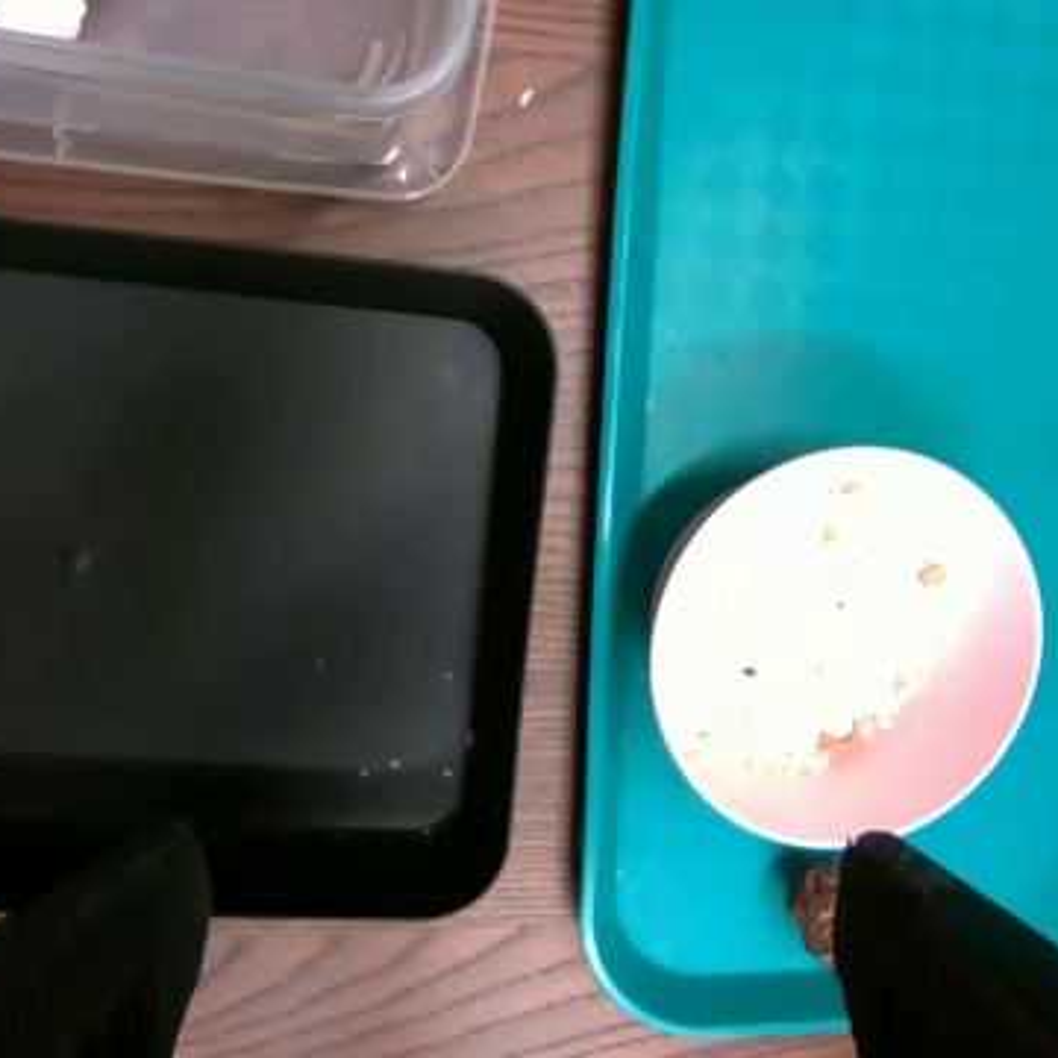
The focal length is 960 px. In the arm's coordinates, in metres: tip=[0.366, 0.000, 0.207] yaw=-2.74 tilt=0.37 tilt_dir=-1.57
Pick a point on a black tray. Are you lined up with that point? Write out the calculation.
Black tray: at (69, 518)
Where the gripper would land: (425, 561)
Offset right in the image ~ -0.106 m
Offset up in the image ~ 0.014 m
Image right, in the arm's axes = (cos(yaw), sin(yaw)) = (cos(-2.74), sin(-2.74)) = (-0.920, -0.391)
Image up, in the arm's axes = (-sin(yaw), cos(yaw)) = (0.391, -0.920)
Move = offset right * image right + offset up * image up = -0.106 * (-0.920, -0.391) + 0.014 * (0.391, -0.920) = (0.103, 0.029) m
Target = tip + move = (0.366, 0.000) + (0.103, 0.029) = (0.469, 0.029) m
Distance to move = sqrt(0.103**2 + 0.029**2) = 0.107 m
Lined up (within 0.02 m)? 0.107 >= 0.02, so no
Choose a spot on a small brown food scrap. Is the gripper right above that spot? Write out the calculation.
Small brown food scrap: at (812, 894)
Where the gripper would land: (425, 561)
Offset right in the image ~ 0.129 m
Offset up in the image ~ -0.115 m
Image right, in the arm's axes = (cos(yaw), sin(yaw)) = (cos(-2.74), sin(-2.74)) = (-0.920, -0.391)
Image up, in the arm's axes = (-sin(yaw), cos(yaw)) = (0.391, -0.920)
Move = offset right * image right + offset up * image up = 0.129 * (-0.920, -0.391) + (-0.115) * (0.391, -0.920) = (-0.164, 0.055) m
Target = tip + move = (0.366, 0.000) + (-0.164, 0.055) = (0.202, 0.055) m
Distance to move = sqrt((-0.164)**2 + 0.055**2) = 0.173 m
Lined up (within 0.02 m)? 0.173 >= 0.02, so no
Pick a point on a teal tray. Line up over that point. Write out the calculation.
Teal tray: at (983, 207)
Where the gripper would land: (425, 561)
Offset right in the image ~ 0.184 m
Offset up in the image ~ 0.115 m
Image right, in the arm's axes = (cos(yaw), sin(yaw)) = (cos(-2.74), sin(-2.74)) = (-0.920, -0.391)
Image up, in the arm's axes = (-sin(yaw), cos(yaw)) = (0.391, -0.920)
Move = offset right * image right + offset up * image up = 0.184 * (-0.920, -0.391) + 0.115 * (0.391, -0.920) = (-0.124, -0.178) m
Target = tip + move = (0.366, 0.000) + (-0.124, -0.178) = (0.242, -0.178) m
Distance to move = sqrt((-0.124)**2 + (-0.178)**2) = 0.217 m
Lined up already (within 0.02 m)? 0.217 >= 0.02, so no
